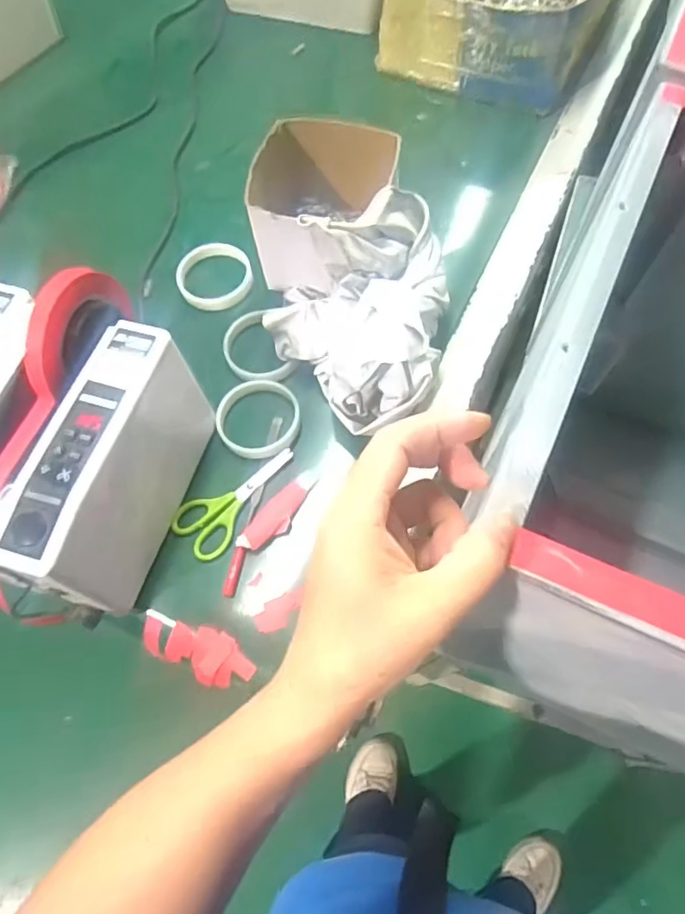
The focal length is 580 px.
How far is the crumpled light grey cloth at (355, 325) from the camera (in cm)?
58.1
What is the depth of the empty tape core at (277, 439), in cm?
58.9
